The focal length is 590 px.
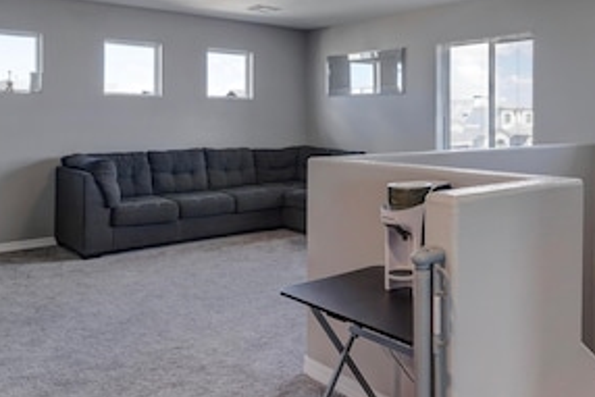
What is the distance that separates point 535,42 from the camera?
5.05 metres

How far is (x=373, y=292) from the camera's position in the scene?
225cm

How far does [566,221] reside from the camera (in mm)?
1881

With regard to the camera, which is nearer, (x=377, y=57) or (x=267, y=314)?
(x=267, y=314)

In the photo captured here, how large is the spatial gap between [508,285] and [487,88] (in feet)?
14.6

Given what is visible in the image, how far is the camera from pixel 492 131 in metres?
5.80

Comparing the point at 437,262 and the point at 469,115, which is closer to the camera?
the point at 437,262

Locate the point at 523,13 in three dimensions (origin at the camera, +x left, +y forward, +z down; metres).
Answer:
(-2.14, 5.16, -1.76)

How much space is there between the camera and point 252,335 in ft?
12.8

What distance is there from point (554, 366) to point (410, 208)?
73cm

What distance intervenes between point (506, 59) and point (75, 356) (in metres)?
4.32

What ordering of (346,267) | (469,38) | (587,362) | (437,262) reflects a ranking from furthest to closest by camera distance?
(469,38) → (346,267) → (587,362) → (437,262)

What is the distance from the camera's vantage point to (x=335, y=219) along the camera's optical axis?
3030 mm

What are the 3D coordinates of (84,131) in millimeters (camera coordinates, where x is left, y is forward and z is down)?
(2183, 6899, -757)

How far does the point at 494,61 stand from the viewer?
5.65m

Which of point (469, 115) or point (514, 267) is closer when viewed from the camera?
point (514, 267)

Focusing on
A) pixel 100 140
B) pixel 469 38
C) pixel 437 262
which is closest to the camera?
pixel 437 262

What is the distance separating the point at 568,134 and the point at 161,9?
4721mm

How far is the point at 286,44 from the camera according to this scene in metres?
8.10

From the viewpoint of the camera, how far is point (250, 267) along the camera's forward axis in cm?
558

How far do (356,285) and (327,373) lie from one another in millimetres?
929

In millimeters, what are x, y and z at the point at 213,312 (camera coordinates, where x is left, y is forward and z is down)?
(525, 4400, 760)

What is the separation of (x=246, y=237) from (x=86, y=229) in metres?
1.57
